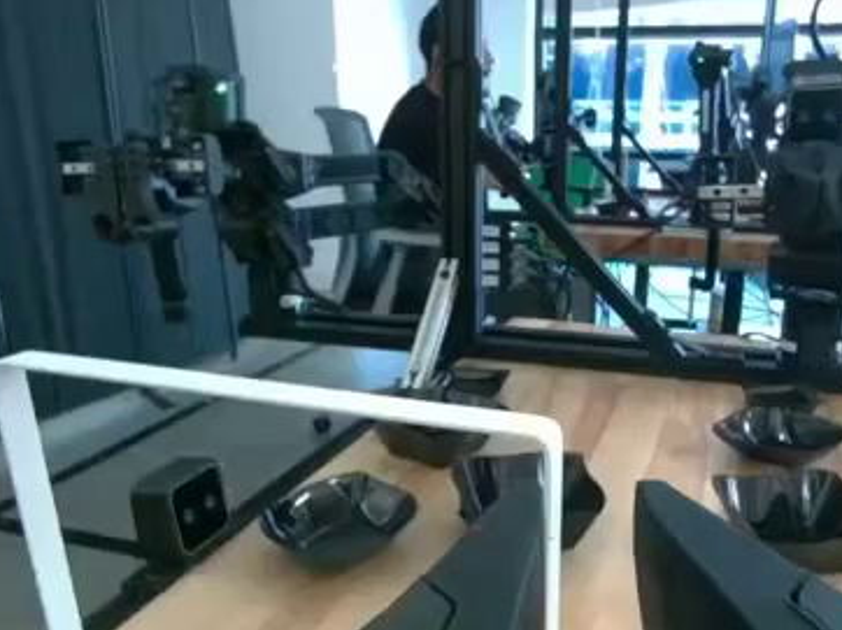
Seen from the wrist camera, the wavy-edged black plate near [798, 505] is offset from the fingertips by 15.0cm to the right.
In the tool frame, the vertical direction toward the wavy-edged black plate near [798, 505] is down.
